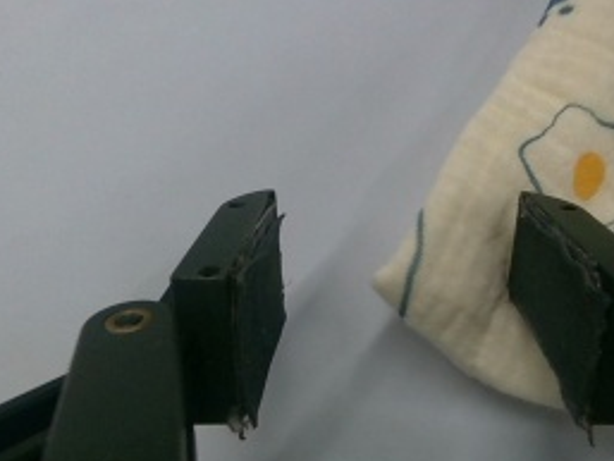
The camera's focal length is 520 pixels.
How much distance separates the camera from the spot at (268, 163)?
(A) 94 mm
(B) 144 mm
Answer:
(B) 144 mm
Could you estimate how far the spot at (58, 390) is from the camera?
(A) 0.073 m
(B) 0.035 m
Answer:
(A) 0.073 m
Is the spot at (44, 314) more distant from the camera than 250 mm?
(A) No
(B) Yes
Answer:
(A) No
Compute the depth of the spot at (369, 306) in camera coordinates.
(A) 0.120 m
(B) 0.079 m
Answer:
(A) 0.120 m
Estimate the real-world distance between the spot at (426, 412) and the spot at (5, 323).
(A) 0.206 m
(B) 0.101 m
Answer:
(B) 0.101 m
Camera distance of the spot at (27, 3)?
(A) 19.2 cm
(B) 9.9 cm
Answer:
(A) 19.2 cm
